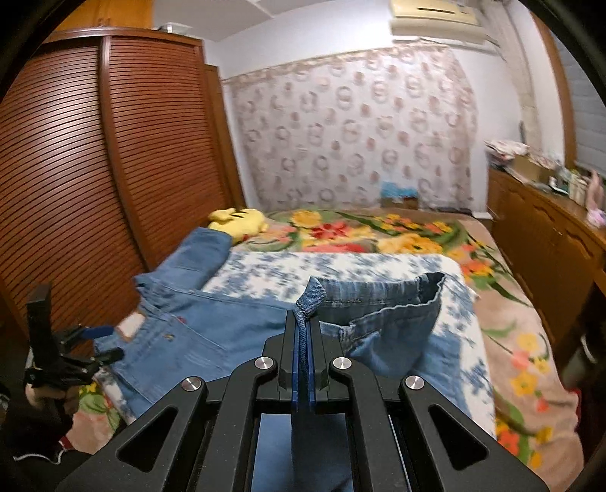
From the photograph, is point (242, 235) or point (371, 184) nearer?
point (242, 235)

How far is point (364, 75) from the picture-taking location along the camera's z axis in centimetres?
150.2

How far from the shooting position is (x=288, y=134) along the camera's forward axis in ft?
6.482

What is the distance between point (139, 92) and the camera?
0.669m

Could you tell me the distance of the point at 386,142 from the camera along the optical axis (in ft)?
5.790

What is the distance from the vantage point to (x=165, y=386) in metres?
0.215

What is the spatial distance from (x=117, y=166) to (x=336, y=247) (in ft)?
3.463

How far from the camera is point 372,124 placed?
172.2cm

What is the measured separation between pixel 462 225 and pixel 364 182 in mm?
1073

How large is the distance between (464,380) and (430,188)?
78.91 inches

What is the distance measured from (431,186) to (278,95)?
1.615m

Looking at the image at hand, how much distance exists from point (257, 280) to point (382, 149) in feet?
5.990

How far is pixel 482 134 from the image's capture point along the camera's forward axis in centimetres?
138.4

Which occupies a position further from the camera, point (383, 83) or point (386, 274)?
point (383, 83)

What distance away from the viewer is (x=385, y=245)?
42.17 inches

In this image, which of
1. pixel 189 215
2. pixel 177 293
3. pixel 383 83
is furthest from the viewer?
pixel 383 83

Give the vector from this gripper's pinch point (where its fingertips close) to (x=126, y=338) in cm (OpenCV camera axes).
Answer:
(-26.4, 8.2, 14.1)

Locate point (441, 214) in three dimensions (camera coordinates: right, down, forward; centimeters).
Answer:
(89.3, -29.2, 129.8)

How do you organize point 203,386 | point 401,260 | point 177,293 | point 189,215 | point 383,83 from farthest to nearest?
point 383,83 → point 189,215 → point 401,260 → point 177,293 → point 203,386

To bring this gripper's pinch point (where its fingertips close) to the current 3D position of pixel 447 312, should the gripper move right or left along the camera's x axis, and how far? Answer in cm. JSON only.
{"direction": "right", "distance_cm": 24.8}

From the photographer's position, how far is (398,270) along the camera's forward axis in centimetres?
47.0

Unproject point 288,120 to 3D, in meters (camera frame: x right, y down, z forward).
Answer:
(-0.115, -1.278, 1.909)

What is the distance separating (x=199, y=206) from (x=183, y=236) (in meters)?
0.196

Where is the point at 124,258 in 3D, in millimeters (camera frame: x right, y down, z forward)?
(-703, -6, 753)

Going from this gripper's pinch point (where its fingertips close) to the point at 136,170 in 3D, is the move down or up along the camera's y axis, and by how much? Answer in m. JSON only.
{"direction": "up", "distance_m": 0.411}

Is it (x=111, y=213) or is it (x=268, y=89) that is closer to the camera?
(x=111, y=213)

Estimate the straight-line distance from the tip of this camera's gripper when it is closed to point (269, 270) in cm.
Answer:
41.6
